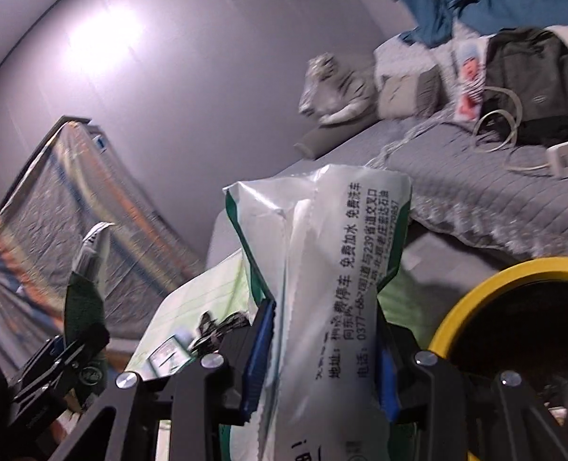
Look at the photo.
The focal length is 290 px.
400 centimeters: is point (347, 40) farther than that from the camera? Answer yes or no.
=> no
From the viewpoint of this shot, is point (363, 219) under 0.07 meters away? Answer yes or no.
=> no
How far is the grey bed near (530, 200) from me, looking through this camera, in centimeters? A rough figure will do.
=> Maybe 48 centimeters.
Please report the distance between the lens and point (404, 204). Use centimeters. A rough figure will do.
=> It's about 11 centimeters away.
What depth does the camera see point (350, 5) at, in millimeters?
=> Maybe 1817 millimeters.
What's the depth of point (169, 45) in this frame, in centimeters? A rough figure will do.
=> It's roughly 170 centimeters from the lens.
